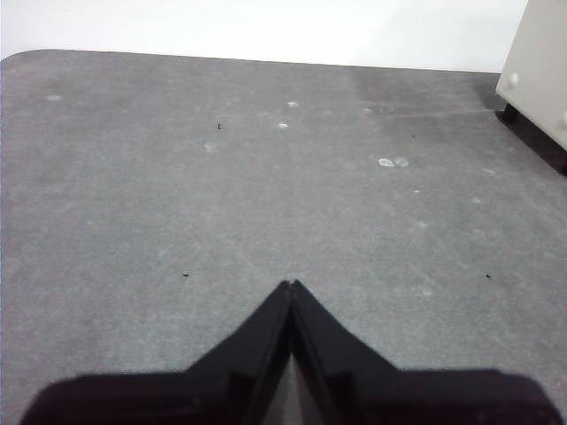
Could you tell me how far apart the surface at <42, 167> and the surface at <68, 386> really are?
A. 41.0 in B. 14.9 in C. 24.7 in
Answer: B.
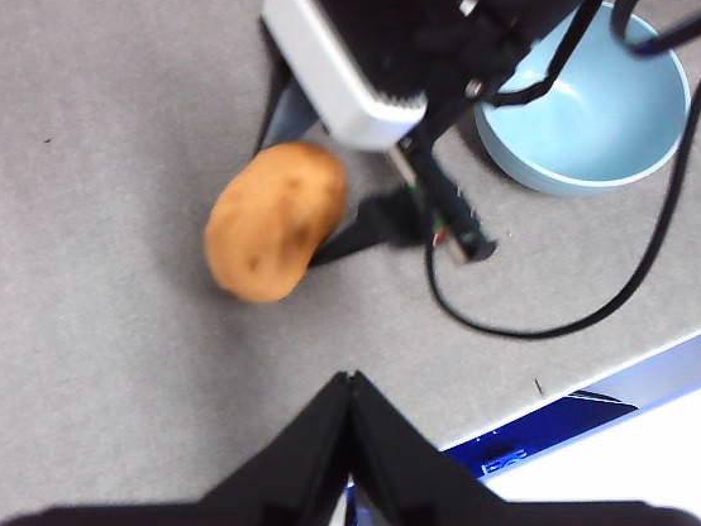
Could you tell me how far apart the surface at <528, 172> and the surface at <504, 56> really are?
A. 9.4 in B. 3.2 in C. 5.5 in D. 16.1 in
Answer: C.
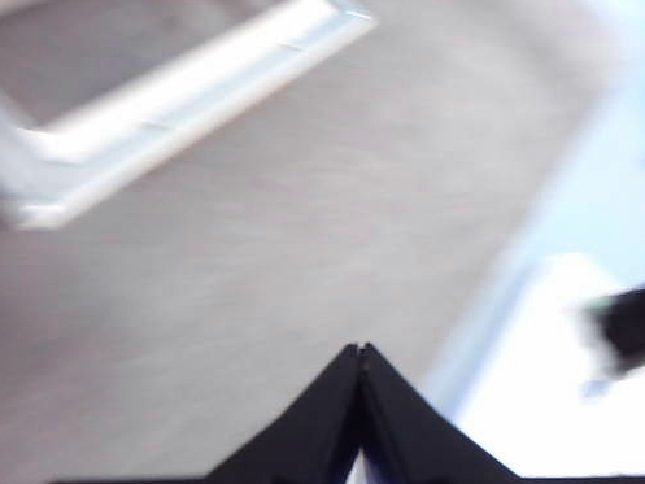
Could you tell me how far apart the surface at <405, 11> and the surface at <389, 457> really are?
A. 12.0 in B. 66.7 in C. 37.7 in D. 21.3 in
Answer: D.
